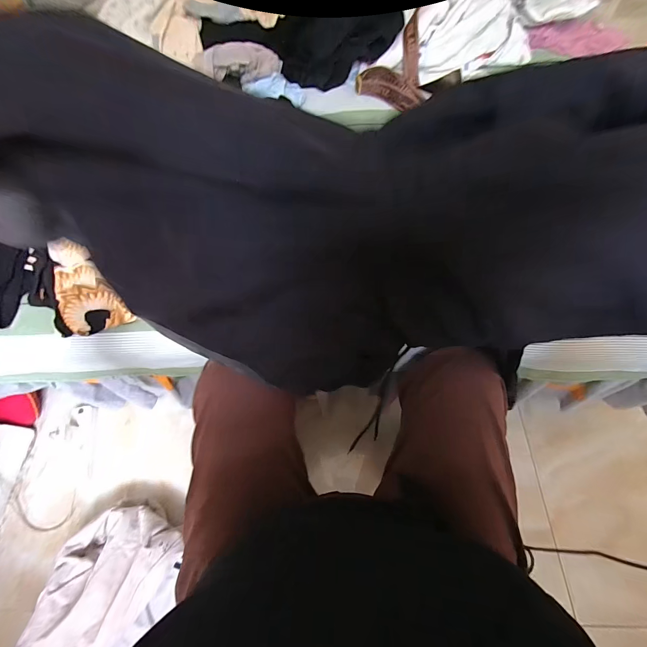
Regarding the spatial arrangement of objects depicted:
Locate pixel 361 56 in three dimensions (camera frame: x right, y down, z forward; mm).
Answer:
(91, -642, 749)

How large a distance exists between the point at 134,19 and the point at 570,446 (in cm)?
169.3

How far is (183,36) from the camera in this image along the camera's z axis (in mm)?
711

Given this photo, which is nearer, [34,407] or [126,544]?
[126,544]

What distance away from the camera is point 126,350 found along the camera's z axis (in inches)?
21.50

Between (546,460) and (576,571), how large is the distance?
281mm

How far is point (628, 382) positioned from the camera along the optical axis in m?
0.620

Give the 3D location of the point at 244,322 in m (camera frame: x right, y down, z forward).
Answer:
(-0.069, -0.001, 0.271)

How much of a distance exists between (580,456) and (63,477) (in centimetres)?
137.2

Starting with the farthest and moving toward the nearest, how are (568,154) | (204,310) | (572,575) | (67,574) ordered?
(572,575) > (67,574) > (204,310) > (568,154)

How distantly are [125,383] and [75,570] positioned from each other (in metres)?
0.359

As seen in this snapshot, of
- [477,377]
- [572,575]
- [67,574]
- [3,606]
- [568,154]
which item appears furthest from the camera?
[572,575]

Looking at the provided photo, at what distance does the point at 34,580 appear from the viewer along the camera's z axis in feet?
2.311

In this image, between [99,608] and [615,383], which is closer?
[99,608]

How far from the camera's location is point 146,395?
2.471ft

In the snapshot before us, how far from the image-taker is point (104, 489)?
0.773 metres

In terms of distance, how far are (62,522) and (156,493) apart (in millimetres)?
220

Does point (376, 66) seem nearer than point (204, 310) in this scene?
No

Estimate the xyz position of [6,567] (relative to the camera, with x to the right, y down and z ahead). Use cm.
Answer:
(-71.6, 55.0, 70.4)

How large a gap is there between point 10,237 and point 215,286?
170 mm

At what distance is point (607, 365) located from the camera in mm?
525

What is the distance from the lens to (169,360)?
58.5 centimetres

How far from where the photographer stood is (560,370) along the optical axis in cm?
54.1
